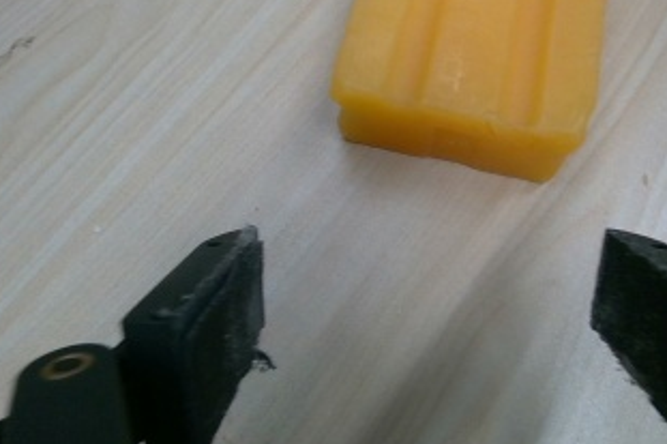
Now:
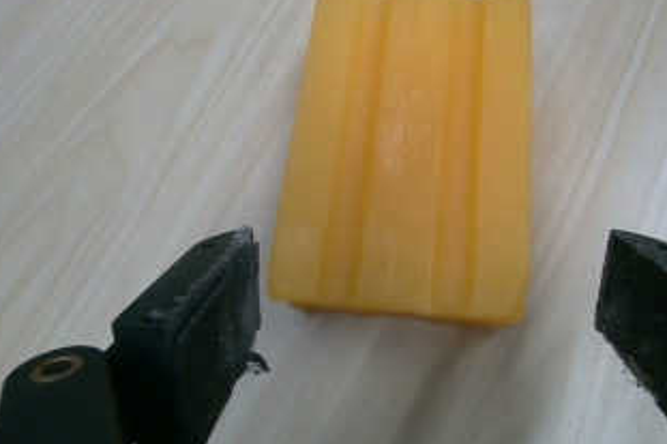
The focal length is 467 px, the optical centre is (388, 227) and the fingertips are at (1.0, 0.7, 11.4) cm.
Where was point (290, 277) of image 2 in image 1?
[357, 73]
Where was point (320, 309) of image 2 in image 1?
[367, 140]
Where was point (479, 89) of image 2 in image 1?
out of view
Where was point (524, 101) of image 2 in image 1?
out of view
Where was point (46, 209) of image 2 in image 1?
[89, 16]
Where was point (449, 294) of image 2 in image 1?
[514, 111]
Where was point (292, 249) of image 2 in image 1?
[362, 48]
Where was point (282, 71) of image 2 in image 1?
out of view
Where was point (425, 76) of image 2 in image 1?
out of view
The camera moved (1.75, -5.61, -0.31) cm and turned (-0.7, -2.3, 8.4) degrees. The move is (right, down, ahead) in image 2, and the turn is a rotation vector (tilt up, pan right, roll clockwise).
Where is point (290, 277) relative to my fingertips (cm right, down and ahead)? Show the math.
Same point in image 1: (357, 73)
Lens distortion: small
Without the rotation = (357, 73) rotated by (0.7, 2.3, -8.4) degrees = (353, 72)
Shift in y = 72 - 277 = -205 px
Pixels from centre = 72 - 227 = -155 px
Depth = (focal length * move down - pixels from centre * move ahead) / shift = (467 * (-5.61) - (-155) * (-0.31)) / (-205) = (-2619.87 - 48.05) / (-205) = -2667.92 / (-205) = 13.0 cm
Right of the camera = (x - centre x) * depth / focal length = (290 - 388) * 13.0 / 467 = -2.7 cm
Down from the camera = (y - centre y) * depth / focal length = (277 - 227) * 13.0 / 467 = 1.4 cm
Offset = (right, down, depth) - fingertips = (-2.7, 1.4, 13.0) - (1.0, 0.7, 11.4) = (-3.7, 0.7, 1.6) cm
Between the fingers? maybe
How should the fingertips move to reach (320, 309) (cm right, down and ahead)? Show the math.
Same point in image 1: (367, 140)
Lens distortion: small
Without the rotation = (367, 140) rotated by (0.7, 2.3, -8.4) degrees = (373, 137)
Shift in y = 137 - 309 = -172 px
Pixels from centre = 137 - 227 = -90 px
Depth = (focal length * move down - pixels from centre * move ahead) / shift = (467 * (-5.61) - (-90) * (-0.31)) / (-172) = (-2619.87 - 27.9) / (-172) = -2647.77 / (-172) = 15.4 cm
Right of the camera = (x - centre x) * depth / focal length = (320 - 388) * 15.4 / 467 = -2.2 cm
Down from the camera = (y - centre y) * depth / focal length = (309 - 227) * 15.4 / 467 = 2.7 cm
Offset = (right, down, depth) - fingertips = (-2.2, 2.7, 15.4) - (1.0, 0.7, 11.4) = (-3.2, 2.0, 4.0) cm
Between the fingers? no
